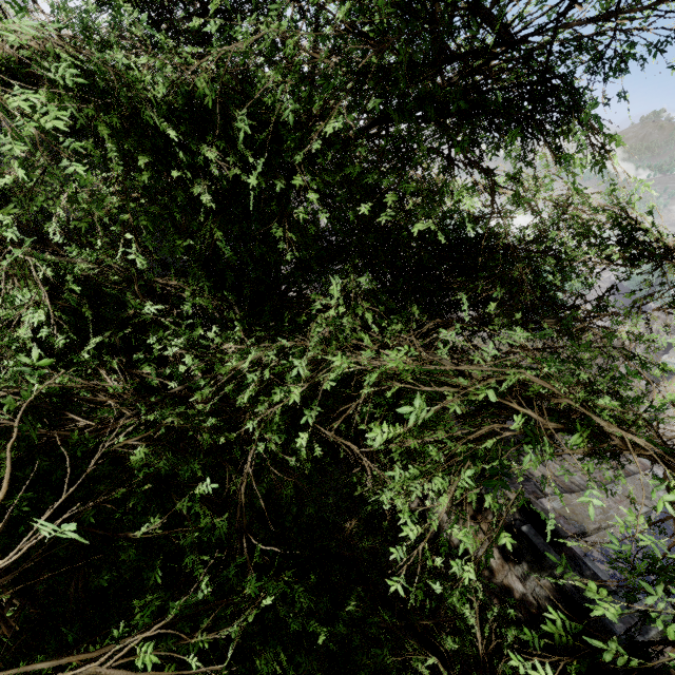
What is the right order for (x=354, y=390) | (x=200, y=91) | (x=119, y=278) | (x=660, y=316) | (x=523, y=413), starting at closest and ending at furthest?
(x=523, y=413) < (x=200, y=91) < (x=354, y=390) < (x=119, y=278) < (x=660, y=316)

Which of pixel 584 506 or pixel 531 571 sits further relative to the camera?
pixel 584 506

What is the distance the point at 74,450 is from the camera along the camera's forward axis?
2406 millimetres

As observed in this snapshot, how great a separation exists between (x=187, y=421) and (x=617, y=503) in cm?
1606

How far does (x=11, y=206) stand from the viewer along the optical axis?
2086 mm

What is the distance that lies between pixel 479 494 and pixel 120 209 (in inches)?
272

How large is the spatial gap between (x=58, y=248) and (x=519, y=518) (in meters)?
7.47

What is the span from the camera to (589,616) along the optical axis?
3865mm

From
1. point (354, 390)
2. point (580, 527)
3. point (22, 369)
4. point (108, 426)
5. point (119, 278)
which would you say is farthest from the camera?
point (580, 527)

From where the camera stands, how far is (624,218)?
3.98m

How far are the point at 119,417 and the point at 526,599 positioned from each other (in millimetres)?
5806

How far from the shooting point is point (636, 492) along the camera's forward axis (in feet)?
43.7

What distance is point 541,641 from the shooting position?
63.7 inches

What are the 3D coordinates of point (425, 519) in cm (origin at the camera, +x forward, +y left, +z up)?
(649, -169, -350)

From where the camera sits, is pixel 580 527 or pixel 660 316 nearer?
pixel 580 527

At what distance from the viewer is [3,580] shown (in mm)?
1223

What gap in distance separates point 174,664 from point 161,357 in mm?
3577

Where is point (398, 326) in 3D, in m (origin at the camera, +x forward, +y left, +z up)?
(3.71, -0.67, 0.12)

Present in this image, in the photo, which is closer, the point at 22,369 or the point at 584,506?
the point at 22,369

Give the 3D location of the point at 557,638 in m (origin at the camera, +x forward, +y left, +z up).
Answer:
(1.59, -1.04, -1.42)

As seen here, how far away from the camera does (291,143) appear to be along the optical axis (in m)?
1.88

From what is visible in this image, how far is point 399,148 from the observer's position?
2455mm

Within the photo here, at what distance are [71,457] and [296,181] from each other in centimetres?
268
